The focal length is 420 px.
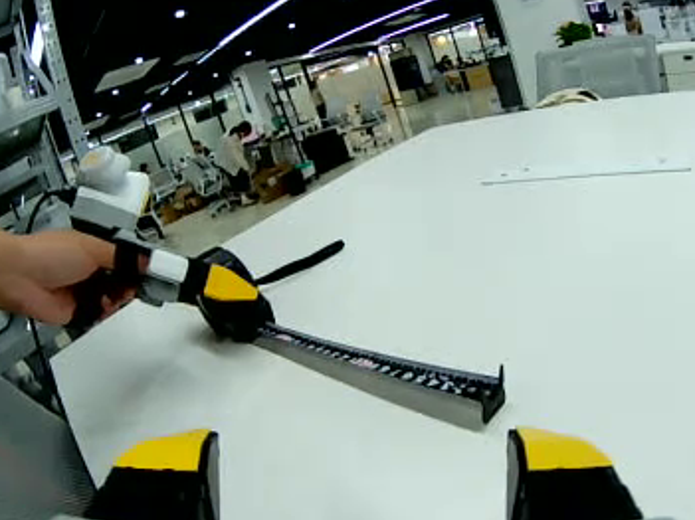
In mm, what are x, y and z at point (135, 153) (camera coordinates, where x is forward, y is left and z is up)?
(5141, 2945, 1439)

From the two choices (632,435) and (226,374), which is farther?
(226,374)

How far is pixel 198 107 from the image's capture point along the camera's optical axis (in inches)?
214.68

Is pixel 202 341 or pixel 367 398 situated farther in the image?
pixel 202 341

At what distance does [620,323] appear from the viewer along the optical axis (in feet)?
0.737

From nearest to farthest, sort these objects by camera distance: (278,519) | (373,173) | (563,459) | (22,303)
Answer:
1. (563,459)
2. (278,519)
3. (22,303)
4. (373,173)

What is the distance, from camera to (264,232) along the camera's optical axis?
747 mm

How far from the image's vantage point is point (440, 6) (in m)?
5.000

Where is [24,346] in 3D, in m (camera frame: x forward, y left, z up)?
(0.840, 0.844, -0.239)

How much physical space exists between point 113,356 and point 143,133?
18.609 ft

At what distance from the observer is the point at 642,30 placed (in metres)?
3.521

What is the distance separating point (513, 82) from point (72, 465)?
19.068 ft

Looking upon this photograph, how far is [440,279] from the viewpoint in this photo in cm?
36.8

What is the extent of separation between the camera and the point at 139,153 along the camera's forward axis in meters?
5.174

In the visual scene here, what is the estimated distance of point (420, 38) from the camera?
5203 millimetres

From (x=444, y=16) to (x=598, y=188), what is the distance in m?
5.784

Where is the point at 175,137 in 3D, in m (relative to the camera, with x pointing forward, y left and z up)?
(5.365, 2.436, 1.694)

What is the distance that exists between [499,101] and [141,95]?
16.226 feet

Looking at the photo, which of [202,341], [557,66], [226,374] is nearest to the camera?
[226,374]

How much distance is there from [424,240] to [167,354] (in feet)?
1.015

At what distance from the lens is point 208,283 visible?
34.4cm

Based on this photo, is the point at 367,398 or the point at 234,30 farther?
the point at 234,30

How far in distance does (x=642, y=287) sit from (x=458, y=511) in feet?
0.655
